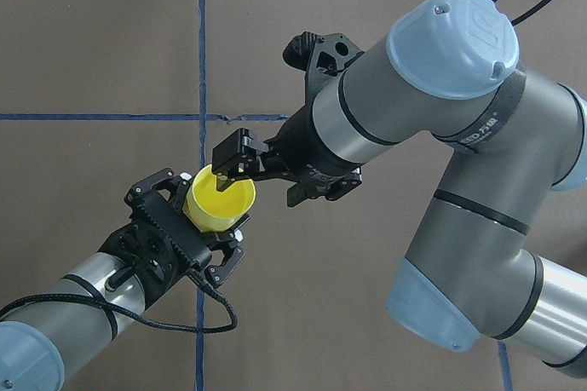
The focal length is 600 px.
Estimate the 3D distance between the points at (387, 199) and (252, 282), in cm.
22.9
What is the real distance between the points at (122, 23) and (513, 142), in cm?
67.6
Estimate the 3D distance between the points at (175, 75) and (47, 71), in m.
0.198
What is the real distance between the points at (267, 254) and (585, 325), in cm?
43.3
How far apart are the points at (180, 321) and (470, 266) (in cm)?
43.5
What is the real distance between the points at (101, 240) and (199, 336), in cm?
18.9
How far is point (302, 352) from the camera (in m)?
0.780
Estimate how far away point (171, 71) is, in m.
0.927
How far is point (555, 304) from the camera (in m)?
0.443
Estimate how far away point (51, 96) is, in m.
0.904
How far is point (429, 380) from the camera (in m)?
0.766
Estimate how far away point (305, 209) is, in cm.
84.7
